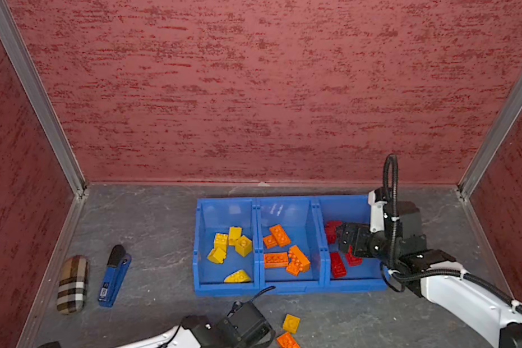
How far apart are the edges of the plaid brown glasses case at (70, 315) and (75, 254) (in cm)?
16.1
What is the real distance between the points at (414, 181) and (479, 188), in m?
0.184
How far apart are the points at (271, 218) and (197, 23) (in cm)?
52.7
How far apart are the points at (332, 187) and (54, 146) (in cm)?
81.1
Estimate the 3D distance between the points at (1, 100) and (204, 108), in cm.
46.2
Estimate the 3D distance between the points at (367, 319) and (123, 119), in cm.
81.2
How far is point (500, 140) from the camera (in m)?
1.101
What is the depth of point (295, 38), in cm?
90.8
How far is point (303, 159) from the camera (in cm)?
119.4
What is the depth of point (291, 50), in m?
0.928
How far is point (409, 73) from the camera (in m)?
0.975
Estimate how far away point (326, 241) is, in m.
0.966
